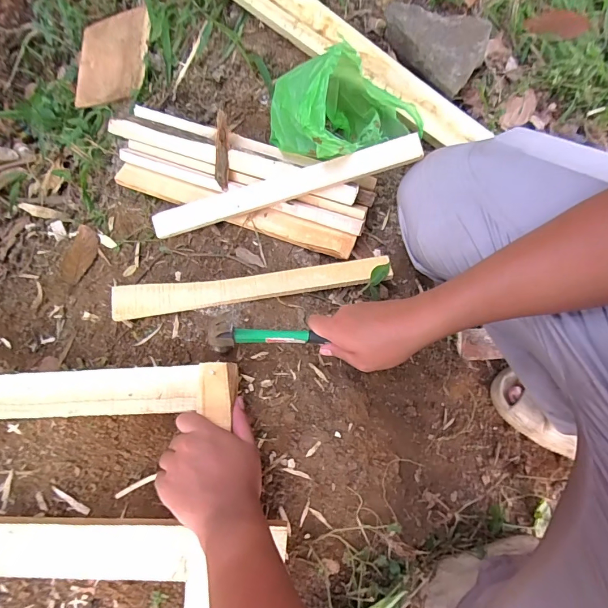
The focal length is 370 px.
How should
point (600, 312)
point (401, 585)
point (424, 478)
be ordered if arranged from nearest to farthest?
point (600, 312)
point (401, 585)
point (424, 478)

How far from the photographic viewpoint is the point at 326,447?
503 millimetres

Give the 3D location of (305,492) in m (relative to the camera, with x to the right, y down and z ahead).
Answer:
(0.003, 0.244, 0.484)

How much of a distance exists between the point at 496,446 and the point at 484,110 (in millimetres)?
577

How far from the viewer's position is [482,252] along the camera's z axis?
1.450ft

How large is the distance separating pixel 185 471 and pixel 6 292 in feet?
1.57

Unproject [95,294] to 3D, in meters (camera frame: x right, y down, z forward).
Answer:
(-0.314, -0.015, 0.560)

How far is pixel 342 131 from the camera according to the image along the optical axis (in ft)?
2.02

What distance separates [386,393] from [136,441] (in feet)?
1.16

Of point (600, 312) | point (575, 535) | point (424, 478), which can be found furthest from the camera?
point (424, 478)

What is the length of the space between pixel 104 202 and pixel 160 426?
1.383 feet

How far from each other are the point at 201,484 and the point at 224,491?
0.088 feet

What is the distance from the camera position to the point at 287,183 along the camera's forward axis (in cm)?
54.2

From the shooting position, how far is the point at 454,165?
0.47 meters

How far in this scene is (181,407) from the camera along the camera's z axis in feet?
1.52

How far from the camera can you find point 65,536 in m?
0.41

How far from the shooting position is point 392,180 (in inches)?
24.36

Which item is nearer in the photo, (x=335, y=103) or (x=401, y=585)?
(x=401, y=585)

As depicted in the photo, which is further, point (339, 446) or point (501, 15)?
point (501, 15)

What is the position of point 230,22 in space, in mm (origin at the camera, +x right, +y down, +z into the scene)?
(-137, -519, 688)

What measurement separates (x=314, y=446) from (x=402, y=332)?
21.0cm

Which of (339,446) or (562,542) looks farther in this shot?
(339,446)

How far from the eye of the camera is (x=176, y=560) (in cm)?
41.2
